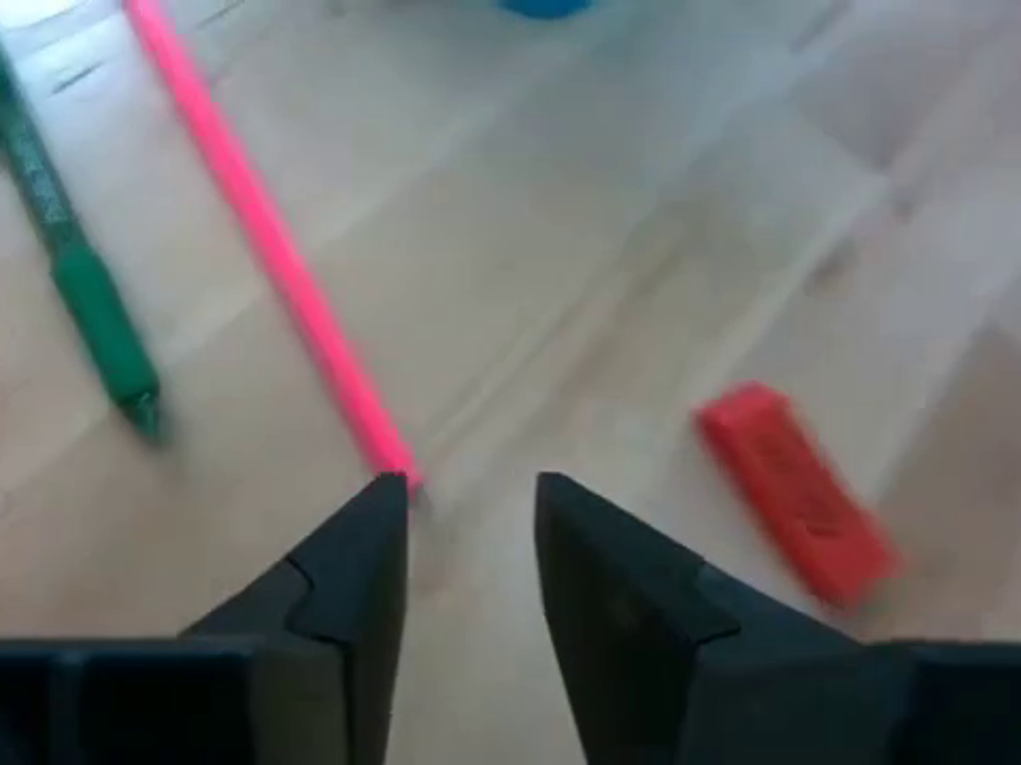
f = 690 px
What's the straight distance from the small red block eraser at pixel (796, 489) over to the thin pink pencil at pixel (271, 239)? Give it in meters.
Approximately 0.136 metres.

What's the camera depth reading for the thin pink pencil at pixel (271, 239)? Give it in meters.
Approximately 0.163 metres.

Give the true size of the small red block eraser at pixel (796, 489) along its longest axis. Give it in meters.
Approximately 0.055 metres.

